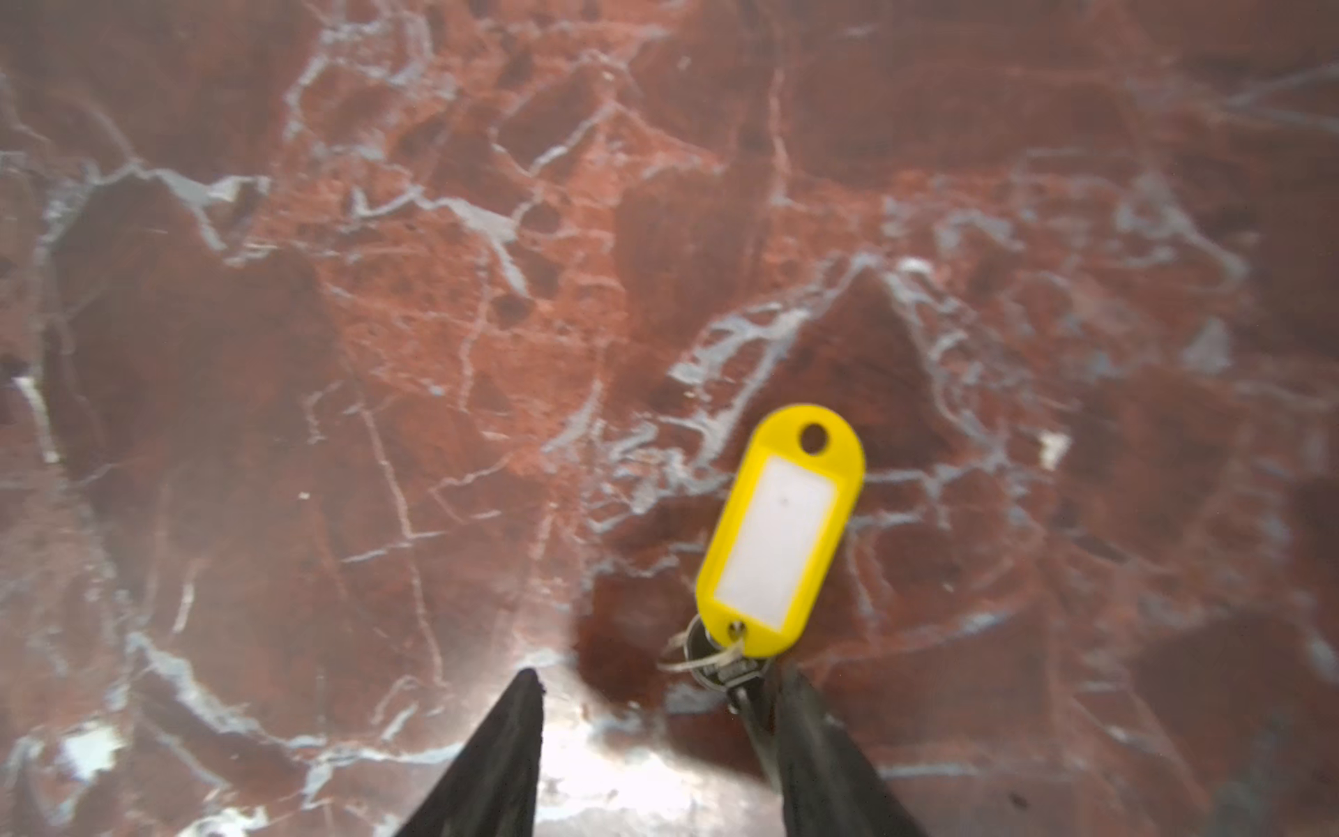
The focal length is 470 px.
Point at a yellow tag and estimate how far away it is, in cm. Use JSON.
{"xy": [792, 495], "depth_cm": 9.3}
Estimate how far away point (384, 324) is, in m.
0.116
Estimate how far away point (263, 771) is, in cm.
12.3
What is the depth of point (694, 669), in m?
0.101
